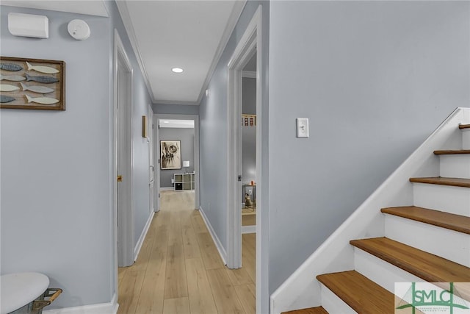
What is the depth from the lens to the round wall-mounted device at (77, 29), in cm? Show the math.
Opposite edges: (67, 29), (90, 29)
True size across the view ~ 15.5 cm
Apparent size = 90 - 67 = 23 px
Focal length ~ 250 px
Distance = focal length * true size / apparent size = 250 * 15.5 / 23 = 168.5 cm
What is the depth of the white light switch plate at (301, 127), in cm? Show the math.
Opposite edges: (302, 117), (302, 138)
True size across the view ~ 12.5 cm
Apparent size = 138 - 117 = 21 px
Distance = focal length * true size / apparent size = 250 * 12.5 / 21 = 148.8 cm
